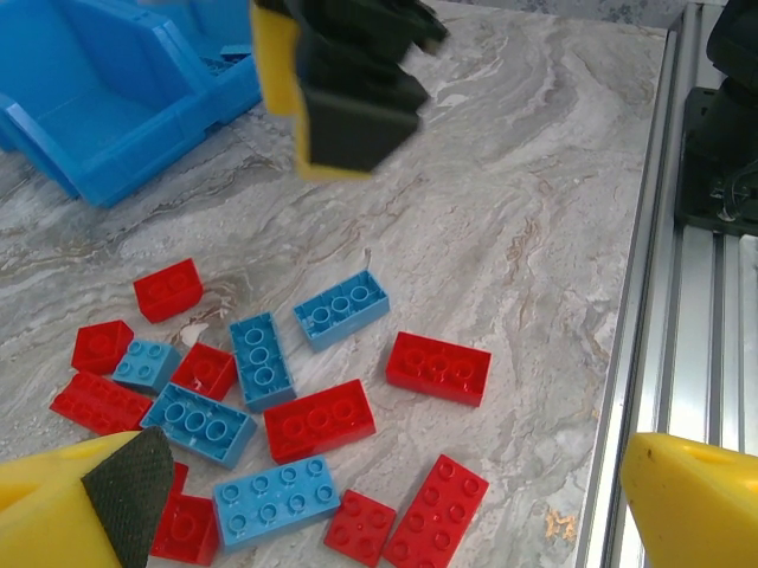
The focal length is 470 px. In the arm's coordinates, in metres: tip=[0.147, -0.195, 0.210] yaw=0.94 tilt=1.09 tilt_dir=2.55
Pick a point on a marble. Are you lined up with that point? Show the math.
Marble: pixel (493, 227)
Where the gripper would land if lowered vertically: (420, 566)
Error right in the picture: about 0.071 m
Error up in the picture: about 0.250 m
Picture right, in the arm's axes = (cos(yaw), sin(yaw)) = (cos(0.94), sin(0.94)) = (0.590, 0.808)
Picture up, in the arm's axes = (-sin(yaw), cos(yaw)) = (-0.808, 0.590)
Move = error right * picture right + error up * picture up = 0.071 * (0.590, 0.808) + 0.250 * (-0.808, 0.590) = (-0.160, 0.205) m
Goal = tip + move = (0.147, -0.195) + (-0.160, 0.205) = (-0.013, 0.010) m
Length of the move = sqrt((-0.160)^2 + 0.205^2) = 0.260 m
Lined up (within 0.02 m)? 0.260 >= 0.02, so no
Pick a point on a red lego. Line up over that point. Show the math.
Red lego: pixel (306, 426)
Where the gripper would land if lowered vertically: (420, 566)
Error right in the picture: about -0.067 m
Error up in the picture: about 0.073 m
Picture right, in the arm's axes = (cos(yaw), sin(yaw)) = (cos(0.94), sin(0.94)) = (0.590, 0.808)
Picture up, in the arm's axes = (-sin(yaw), cos(yaw)) = (-0.808, 0.590)
Move = error right * picture right + error up * picture up = -0.067 * (0.590, 0.808) + 0.073 * (-0.808, 0.590) = (-0.099, -0.011) m
Goal = tip + move = (0.147, -0.195) + (-0.099, -0.011) = (0.048, -0.206) m
Length of the move = sqrt((-0.099)^2 + (-0.011)^2) = 0.100 m
Lined up to begin with (within 0.02 m)? 0.100 >= 0.02, so no
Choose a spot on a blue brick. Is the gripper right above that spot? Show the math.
Blue brick: pixel (269, 503)
Where the gripper would land if lowered vertically: (420, 566)
Error right in the picture: about -0.078 m
Error up in the picture: about 0.026 m
Picture right, in the arm's axes = (cos(yaw), sin(yaw)) = (cos(0.94), sin(0.94)) = (0.590, 0.808)
Picture up, in the arm's axes = (-sin(yaw), cos(yaw)) = (-0.808, 0.590)
Move = error right * picture right + error up * picture up = -0.078 * (0.590, 0.808) + 0.026 * (-0.808, 0.590) = (-0.067, -0.048) m
Goal = tip + move = (0.147, -0.195) + (-0.067, -0.048) = (0.080, -0.243) m
Length of the move = sqrt((-0.067)^2 + (-0.048)^2) = 0.082 m
Lined up (within 0.02 m)? 0.082 >= 0.02, so no
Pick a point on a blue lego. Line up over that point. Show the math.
Blue lego: pixel (357, 302)
Where the gripper would land if lowered vertically: (420, 566)
Error right in the picture: about -0.039 m
Error up in the picture: about 0.164 m
Picture right, in the arm's axes = (cos(yaw), sin(yaw)) = (cos(0.94), sin(0.94)) = (0.590, 0.808)
Picture up, in the arm's axes = (-sin(yaw), cos(yaw)) = (-0.808, 0.590)
Move = error right * picture right + error up * picture up = -0.039 * (0.590, 0.808) + 0.164 * (-0.808, 0.590) = (-0.156, 0.065) m
Goal = tip + move = (0.147, -0.195) + (-0.156, 0.065) = (-0.009, -0.130) m
Length of the move = sqrt((-0.156)^2 + 0.065^2) = 0.169 m
Lined up to begin with (within 0.02 m)? 0.169 >= 0.02, so no
